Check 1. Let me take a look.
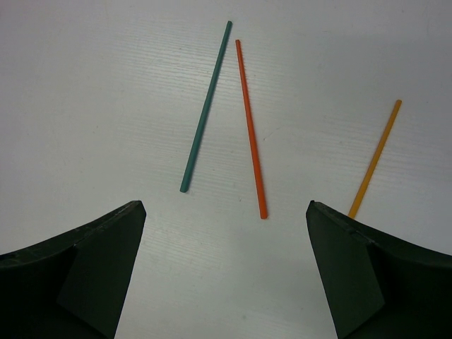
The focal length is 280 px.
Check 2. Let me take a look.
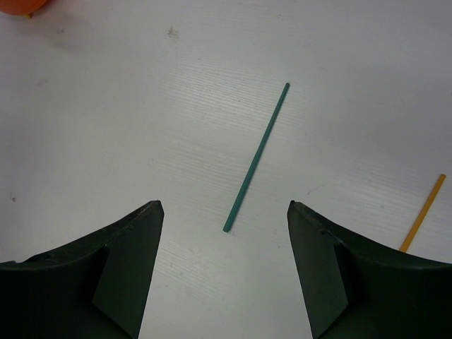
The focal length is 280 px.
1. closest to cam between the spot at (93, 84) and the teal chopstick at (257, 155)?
The teal chopstick at (257, 155)
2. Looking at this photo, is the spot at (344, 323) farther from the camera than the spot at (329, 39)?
No
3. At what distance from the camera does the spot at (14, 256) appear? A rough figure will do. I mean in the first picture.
3 inches
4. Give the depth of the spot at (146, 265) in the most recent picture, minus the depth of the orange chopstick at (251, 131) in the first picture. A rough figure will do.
-7 inches
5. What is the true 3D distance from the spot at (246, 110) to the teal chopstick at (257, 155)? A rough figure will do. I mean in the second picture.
2 inches
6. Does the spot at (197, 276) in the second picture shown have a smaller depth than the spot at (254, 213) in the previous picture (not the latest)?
No
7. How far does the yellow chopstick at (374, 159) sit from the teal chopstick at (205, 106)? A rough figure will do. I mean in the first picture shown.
7 inches
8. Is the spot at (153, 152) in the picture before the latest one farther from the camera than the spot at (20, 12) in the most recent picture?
No
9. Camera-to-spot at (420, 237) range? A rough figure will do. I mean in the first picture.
10 inches
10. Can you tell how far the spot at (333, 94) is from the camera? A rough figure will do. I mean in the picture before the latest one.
11 inches
